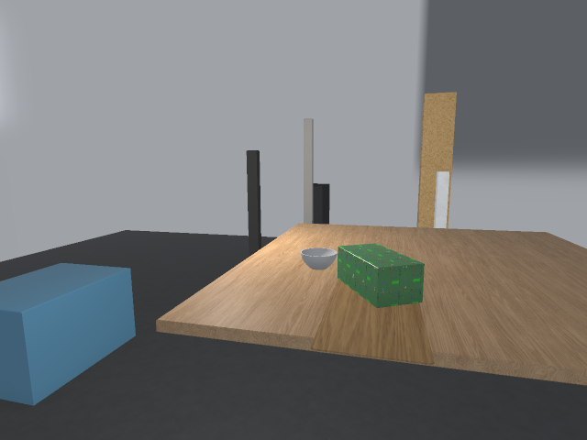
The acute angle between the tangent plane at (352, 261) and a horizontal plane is 90°.
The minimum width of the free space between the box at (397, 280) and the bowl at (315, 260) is 66 millimetres.
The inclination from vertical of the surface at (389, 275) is 0°.
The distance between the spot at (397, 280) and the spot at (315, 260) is 306 millimetres.
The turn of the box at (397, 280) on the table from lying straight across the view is 74°.
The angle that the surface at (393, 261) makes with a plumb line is 89°.
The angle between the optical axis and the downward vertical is 81°.
